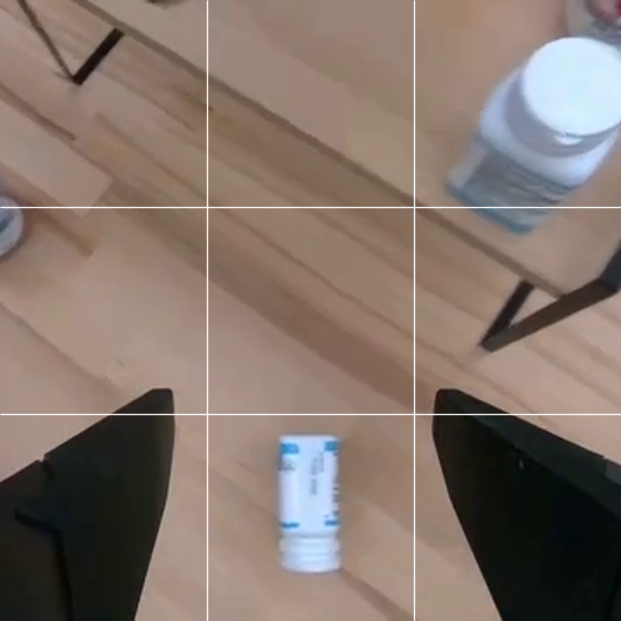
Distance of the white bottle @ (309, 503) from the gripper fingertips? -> 0.257m, roughly.
